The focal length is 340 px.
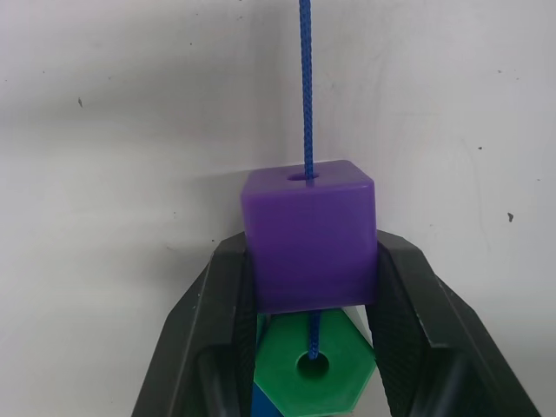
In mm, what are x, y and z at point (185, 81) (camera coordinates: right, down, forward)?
(-24, -33, 89)

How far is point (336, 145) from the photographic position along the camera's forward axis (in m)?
0.093

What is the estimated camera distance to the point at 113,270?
10.6 cm

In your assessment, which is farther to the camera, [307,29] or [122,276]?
[122,276]

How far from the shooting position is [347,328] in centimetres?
9.1

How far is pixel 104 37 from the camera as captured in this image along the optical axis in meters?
0.086

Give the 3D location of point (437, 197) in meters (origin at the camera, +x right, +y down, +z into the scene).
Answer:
(0.045, -0.003, 0.096)

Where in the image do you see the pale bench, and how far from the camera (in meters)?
(114,130), 0.093 meters

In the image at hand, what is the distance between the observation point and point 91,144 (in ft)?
0.310

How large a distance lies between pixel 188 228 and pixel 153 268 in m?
0.018

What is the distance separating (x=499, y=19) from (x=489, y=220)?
0.172 ft

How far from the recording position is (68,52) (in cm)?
8.7

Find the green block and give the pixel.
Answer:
(313, 369)

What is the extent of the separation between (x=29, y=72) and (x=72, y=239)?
4.7 cm

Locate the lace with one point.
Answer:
[304, 87]

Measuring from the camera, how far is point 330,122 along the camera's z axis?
91 mm

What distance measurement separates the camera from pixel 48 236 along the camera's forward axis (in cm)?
10.3

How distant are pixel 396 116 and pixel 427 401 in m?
0.066

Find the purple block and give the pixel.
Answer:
(310, 235)

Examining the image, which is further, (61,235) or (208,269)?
(61,235)
